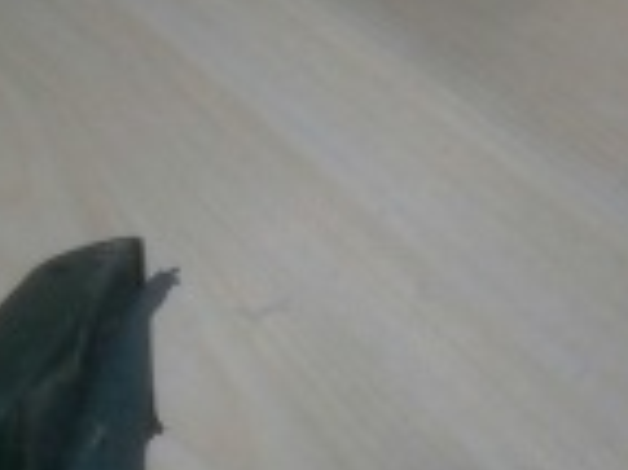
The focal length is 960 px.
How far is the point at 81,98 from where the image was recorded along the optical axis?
0.203 m

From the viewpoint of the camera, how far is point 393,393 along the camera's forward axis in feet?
0.516

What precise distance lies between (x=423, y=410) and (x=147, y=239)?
0.204ft

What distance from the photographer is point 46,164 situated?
7.63 inches

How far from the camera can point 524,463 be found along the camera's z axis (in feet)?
0.485

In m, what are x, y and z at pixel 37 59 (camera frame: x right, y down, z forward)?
(-0.060, -0.039, 0.212)

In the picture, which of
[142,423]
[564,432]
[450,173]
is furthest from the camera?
[450,173]

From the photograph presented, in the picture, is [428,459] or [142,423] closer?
[142,423]

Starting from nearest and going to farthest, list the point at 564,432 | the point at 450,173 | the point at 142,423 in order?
the point at 142,423 → the point at 564,432 → the point at 450,173

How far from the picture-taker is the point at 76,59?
0.690ft

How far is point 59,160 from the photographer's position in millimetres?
194

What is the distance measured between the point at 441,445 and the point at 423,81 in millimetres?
80

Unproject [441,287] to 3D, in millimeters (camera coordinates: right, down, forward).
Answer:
(23, 9, 168)

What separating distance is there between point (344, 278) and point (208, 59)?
64 millimetres

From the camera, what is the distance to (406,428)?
0.153 meters

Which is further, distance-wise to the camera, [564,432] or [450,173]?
[450,173]

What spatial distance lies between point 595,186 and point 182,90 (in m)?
0.087

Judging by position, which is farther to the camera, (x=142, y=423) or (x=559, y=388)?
(x=559, y=388)

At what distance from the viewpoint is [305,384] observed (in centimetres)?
16.0

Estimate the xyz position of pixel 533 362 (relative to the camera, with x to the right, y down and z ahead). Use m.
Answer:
(0.037, 0.021, 0.158)

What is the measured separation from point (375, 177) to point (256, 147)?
0.025 metres

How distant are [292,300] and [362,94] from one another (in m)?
0.051

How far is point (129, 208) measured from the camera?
185 millimetres
